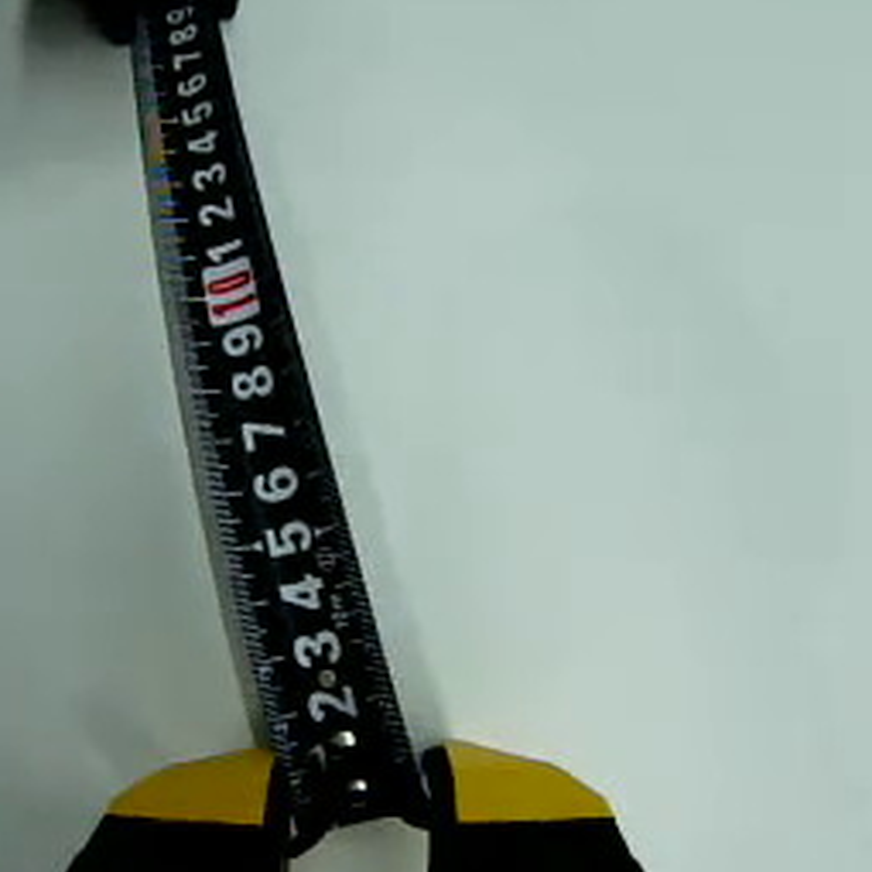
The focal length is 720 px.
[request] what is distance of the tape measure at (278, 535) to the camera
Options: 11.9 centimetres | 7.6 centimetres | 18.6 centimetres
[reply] 11.9 centimetres
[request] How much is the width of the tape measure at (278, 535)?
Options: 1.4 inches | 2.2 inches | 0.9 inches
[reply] 0.9 inches
